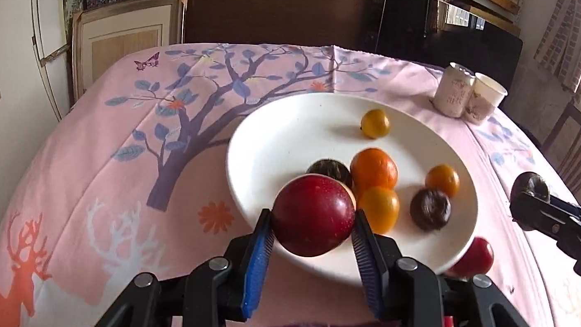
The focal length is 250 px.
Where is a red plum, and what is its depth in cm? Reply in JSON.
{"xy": [313, 215], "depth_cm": 9.8}
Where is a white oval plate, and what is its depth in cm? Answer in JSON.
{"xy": [273, 138], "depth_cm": 27.3}
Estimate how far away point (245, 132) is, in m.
0.24
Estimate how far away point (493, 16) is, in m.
0.98
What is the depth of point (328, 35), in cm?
104.6
